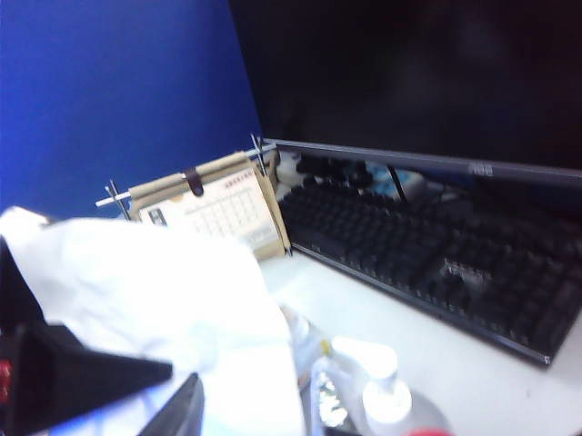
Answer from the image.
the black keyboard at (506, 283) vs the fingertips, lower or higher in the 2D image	Higher
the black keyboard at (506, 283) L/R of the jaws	Right
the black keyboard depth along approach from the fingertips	10.4 inches
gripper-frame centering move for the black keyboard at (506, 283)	8.5 inches right; 7.7 inches down
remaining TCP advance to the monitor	13.6 inches
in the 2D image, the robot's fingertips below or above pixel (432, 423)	Above
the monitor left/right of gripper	Right
